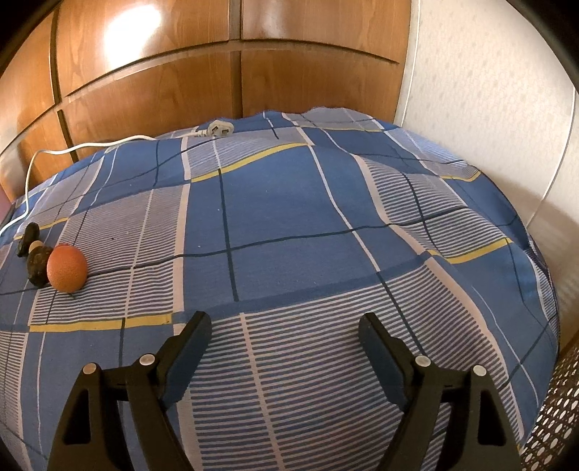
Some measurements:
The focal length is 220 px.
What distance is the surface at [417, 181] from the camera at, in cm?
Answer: approximately 17.6cm
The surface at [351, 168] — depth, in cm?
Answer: approximately 18.9cm
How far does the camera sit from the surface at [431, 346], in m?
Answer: approximately 0.101m
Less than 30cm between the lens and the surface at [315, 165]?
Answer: yep
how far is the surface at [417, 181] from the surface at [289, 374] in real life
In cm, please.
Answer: approximately 19.3cm
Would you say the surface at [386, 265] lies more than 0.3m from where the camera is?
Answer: nope
